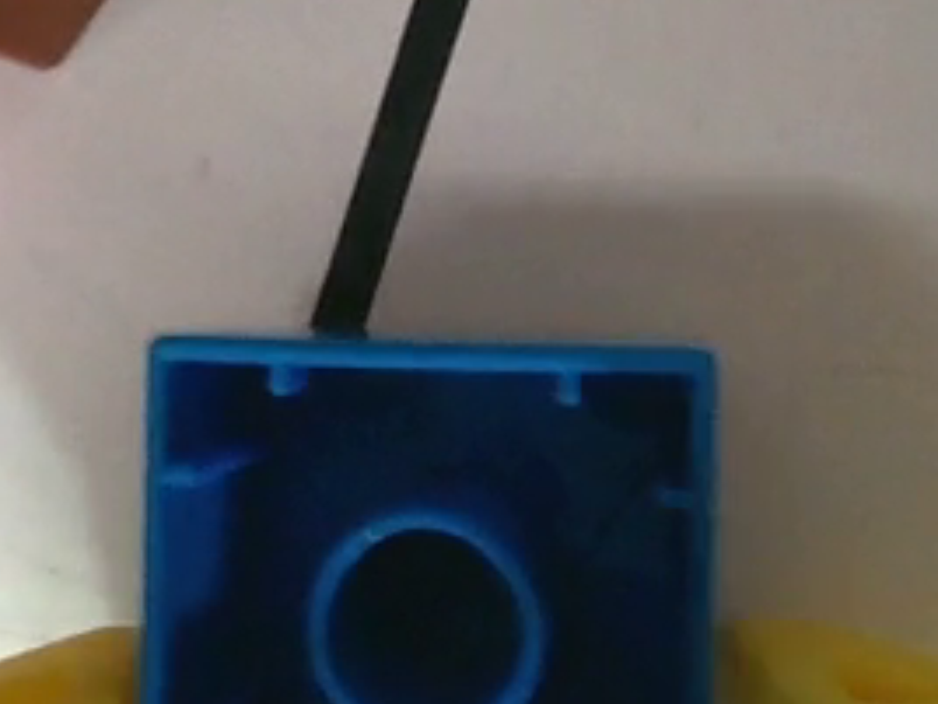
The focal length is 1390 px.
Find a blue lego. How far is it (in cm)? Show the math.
Pixel: (425, 663)
Edges: (146, 673), (710, 688)
Size in the image = sqrt((710 - 146)^2 + (688 - 673)^2) = 564 px
True size ≈ 3.2 cm
Distance from the camera = focal length * true size / size in the image = 1390 * 3.2 / 564 = 7.9 cm
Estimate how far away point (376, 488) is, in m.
0.09
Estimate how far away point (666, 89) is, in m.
0.10
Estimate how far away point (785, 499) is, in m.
0.09
